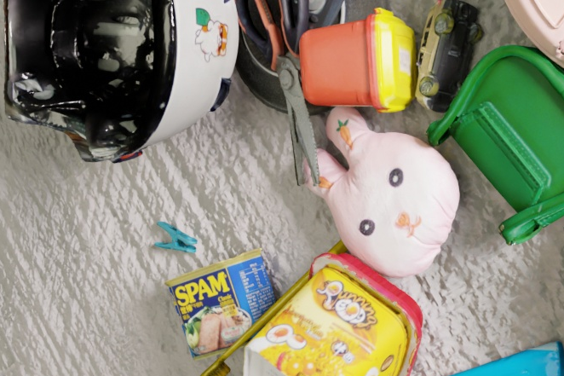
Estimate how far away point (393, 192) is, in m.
0.64
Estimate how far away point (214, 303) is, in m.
0.73
